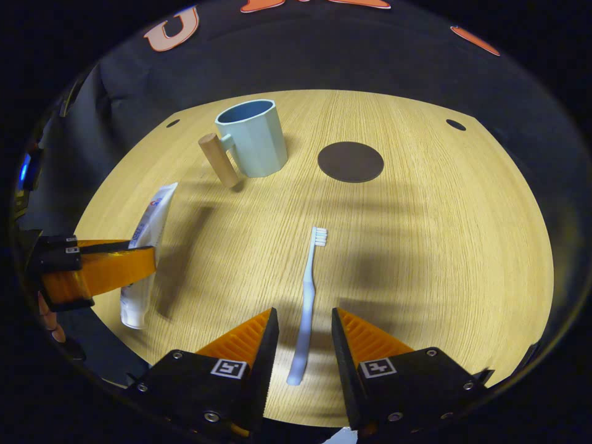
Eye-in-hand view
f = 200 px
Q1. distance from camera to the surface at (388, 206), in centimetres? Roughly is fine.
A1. About 22cm.

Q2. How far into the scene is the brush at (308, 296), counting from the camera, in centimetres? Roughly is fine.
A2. About 17cm.

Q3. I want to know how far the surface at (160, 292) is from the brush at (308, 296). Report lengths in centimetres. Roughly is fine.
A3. About 19cm.

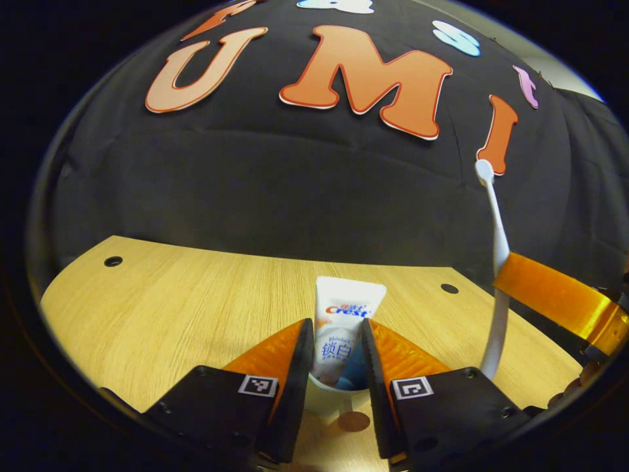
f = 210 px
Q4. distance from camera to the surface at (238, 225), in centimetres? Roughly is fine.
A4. About 41cm.

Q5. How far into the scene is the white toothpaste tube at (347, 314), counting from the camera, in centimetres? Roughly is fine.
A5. About 13cm.

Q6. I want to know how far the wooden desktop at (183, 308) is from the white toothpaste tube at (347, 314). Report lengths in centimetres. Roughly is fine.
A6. About 26cm.

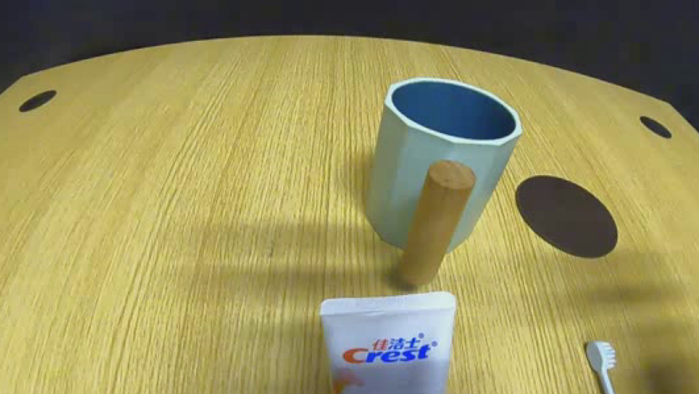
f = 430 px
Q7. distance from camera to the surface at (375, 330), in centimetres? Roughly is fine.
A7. About 10cm.

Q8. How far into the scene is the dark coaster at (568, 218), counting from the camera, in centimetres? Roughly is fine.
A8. About 28cm.

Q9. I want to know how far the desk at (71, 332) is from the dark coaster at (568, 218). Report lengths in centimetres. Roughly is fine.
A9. About 33cm.

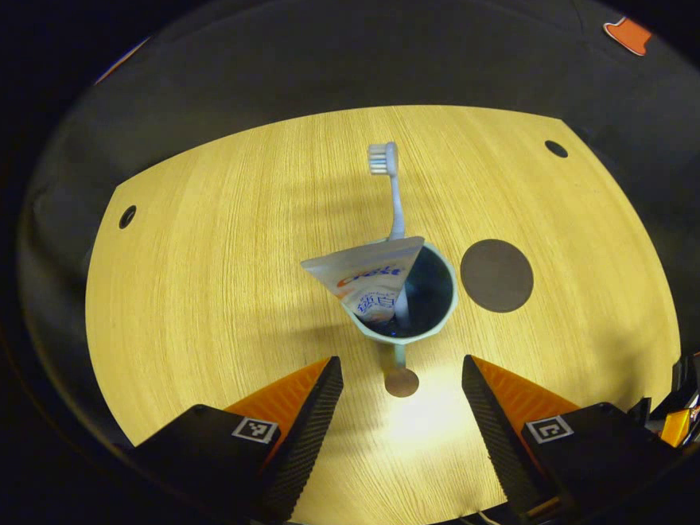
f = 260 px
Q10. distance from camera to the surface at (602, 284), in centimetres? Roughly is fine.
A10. About 23cm.

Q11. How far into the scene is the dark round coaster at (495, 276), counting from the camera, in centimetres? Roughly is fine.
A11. About 25cm.

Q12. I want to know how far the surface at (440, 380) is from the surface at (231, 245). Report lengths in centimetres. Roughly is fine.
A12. About 30cm.

